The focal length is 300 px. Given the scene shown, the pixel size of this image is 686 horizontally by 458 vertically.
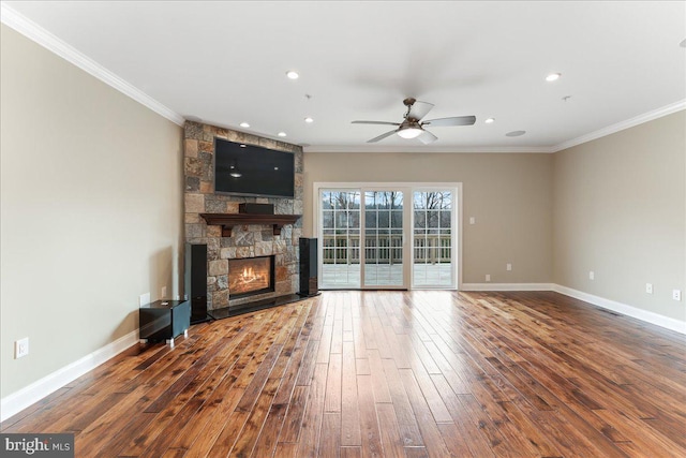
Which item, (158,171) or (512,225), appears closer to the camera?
(158,171)

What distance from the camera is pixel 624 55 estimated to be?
2.53 m

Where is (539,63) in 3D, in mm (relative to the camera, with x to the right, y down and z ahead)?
(1779, -1493, 2688)

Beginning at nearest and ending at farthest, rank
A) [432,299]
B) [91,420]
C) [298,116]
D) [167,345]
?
[91,420]
[167,345]
[298,116]
[432,299]

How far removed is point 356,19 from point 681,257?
4702mm

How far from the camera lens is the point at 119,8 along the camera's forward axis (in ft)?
6.48

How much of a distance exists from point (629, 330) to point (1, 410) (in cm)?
594

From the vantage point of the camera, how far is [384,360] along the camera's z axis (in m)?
2.80

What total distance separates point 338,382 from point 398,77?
9.36 ft

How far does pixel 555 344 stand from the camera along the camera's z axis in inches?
124

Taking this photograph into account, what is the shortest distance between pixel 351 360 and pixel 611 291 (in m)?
4.39

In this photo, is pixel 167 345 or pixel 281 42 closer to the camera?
pixel 281 42

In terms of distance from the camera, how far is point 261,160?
191 inches

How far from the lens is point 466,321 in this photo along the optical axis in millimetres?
3955

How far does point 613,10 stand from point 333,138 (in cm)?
369

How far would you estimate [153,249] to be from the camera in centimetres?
360

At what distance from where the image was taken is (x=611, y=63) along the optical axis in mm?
2674

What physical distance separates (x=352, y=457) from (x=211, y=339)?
90.5 inches

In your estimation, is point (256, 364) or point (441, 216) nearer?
point (256, 364)

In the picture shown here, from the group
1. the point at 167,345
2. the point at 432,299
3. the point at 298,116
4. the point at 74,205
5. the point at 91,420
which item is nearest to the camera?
the point at 91,420

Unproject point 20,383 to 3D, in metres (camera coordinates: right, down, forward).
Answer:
(-2.26, 1.08, 2.09)

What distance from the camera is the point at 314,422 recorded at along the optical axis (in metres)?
1.93

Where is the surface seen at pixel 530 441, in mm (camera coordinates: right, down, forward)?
(1103, 1252, 1753)
